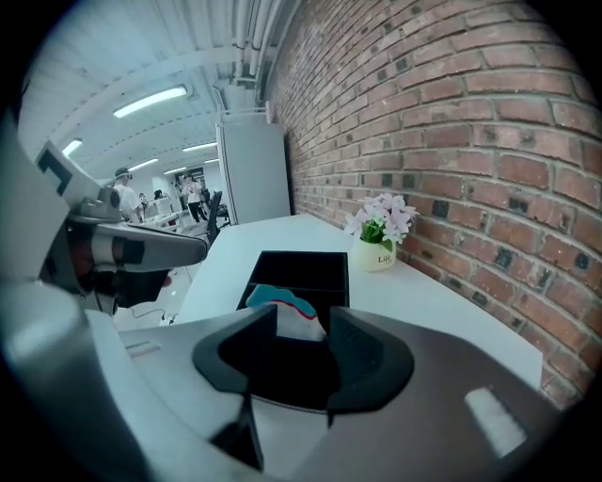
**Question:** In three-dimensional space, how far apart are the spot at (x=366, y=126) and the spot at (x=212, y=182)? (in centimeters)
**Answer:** 493.3

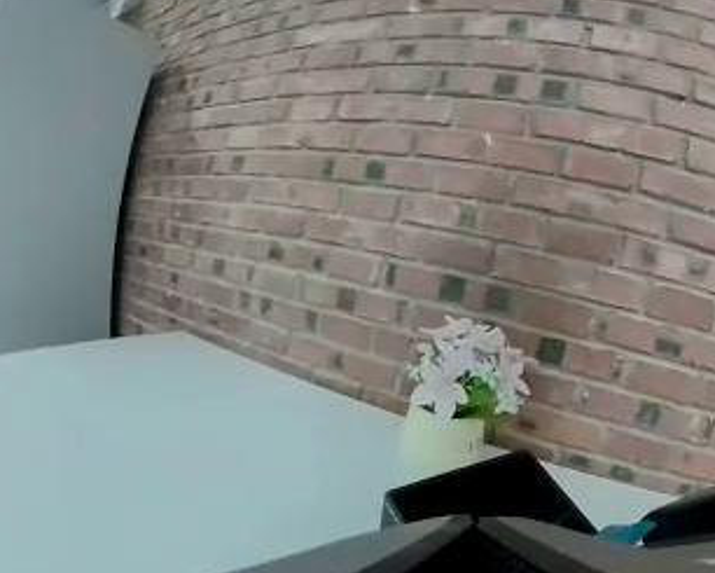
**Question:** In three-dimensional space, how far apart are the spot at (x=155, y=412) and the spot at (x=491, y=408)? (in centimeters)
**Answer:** 44.4

